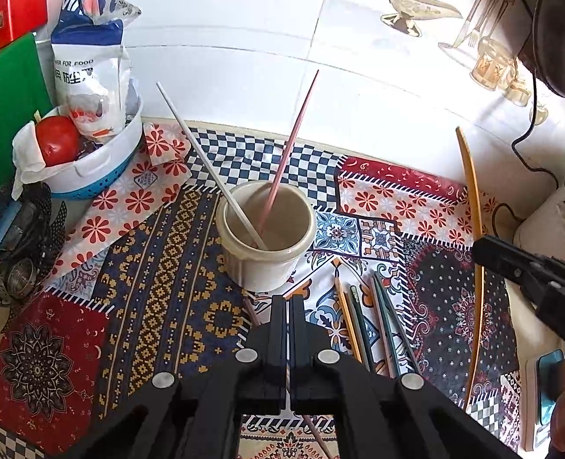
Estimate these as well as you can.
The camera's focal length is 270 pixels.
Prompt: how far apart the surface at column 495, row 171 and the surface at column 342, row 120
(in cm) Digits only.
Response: 31.8

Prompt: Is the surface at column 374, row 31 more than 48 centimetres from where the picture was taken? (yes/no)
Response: no

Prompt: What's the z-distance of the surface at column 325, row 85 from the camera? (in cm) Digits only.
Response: 32.5

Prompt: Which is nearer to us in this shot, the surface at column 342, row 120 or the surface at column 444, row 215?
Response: surface at column 342, row 120

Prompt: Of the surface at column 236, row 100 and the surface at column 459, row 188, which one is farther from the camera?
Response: surface at column 459, row 188

